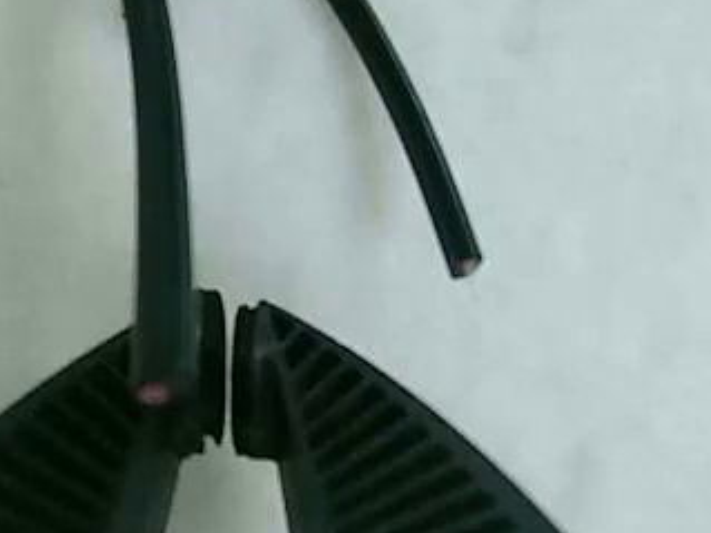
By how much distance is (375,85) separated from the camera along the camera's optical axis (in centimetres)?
14.8

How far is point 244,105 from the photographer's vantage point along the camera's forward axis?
5.81 inches

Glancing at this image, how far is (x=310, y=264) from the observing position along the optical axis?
146mm

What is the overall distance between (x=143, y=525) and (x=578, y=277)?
0.256 ft

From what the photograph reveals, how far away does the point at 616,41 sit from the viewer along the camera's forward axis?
0.152m

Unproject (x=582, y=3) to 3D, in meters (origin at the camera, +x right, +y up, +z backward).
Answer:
(0.034, 0.040, -0.152)

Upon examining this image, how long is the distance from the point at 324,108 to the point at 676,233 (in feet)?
0.181

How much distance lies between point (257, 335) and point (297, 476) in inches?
0.97

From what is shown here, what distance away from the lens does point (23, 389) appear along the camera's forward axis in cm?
14.3

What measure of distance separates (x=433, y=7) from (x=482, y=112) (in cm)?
1.7

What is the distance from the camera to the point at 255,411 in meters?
0.122

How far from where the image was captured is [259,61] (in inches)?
5.81

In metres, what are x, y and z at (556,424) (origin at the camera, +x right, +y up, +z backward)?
(0.029, -0.023, -0.151)

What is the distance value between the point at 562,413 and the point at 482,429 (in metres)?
0.012

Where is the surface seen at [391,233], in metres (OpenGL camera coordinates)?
(0.005, 0.005, -0.149)

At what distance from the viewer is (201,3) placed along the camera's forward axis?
0.147 metres

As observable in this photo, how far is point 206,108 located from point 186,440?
54mm

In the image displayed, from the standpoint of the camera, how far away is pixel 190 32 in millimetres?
146
